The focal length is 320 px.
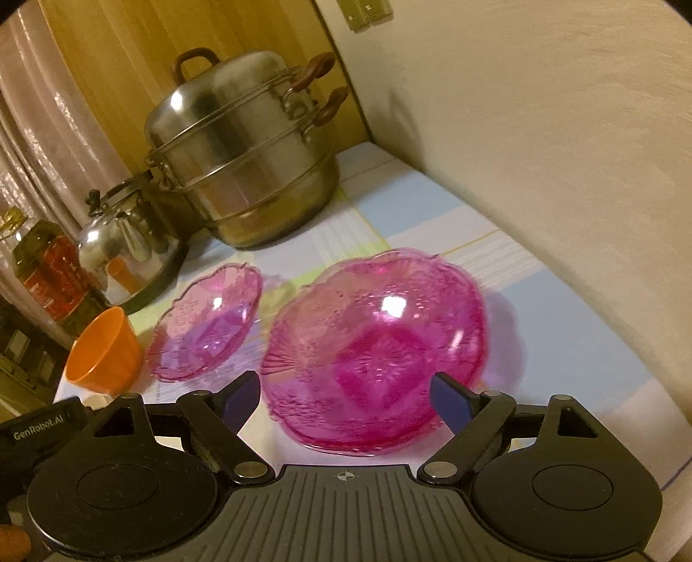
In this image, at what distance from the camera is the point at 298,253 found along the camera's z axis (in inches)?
17.58

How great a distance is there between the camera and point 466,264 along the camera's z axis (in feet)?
1.025

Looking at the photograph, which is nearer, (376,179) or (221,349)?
(221,349)

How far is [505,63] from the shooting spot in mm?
182

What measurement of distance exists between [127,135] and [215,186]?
0.348 metres

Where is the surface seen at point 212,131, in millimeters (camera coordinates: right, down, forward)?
(-173, -220, 358)

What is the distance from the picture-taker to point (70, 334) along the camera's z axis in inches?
21.74

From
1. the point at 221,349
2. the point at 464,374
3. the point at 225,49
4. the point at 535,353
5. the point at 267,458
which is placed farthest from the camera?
the point at 225,49

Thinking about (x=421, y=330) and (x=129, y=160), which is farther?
(x=129, y=160)

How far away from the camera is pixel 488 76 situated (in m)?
0.214

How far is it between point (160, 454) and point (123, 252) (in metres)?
0.578

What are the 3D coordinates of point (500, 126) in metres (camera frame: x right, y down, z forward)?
(0.146, -0.161, 0.245)

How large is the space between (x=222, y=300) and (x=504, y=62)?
42.8cm

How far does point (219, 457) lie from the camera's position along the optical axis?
6.1cm

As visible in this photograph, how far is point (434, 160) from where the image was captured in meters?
0.431

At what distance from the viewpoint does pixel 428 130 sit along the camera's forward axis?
1.303 ft

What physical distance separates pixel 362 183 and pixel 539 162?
33.9 centimetres

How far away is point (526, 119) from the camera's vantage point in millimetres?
204

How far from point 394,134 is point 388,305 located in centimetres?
38.9

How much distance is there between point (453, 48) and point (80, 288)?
770 millimetres

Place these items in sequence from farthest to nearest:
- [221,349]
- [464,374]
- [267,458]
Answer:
1. [221,349]
2. [267,458]
3. [464,374]

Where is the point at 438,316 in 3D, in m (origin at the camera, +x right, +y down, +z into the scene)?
(0.076, 0.014, 0.254)
